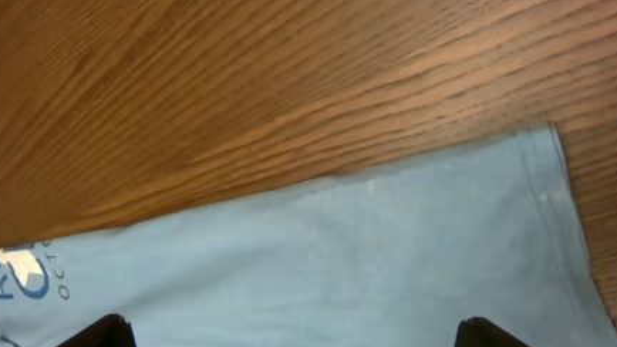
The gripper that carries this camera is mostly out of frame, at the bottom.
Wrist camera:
Measured from the fingertips, the cloth at x=294, y=292 is 22.3 cm away.
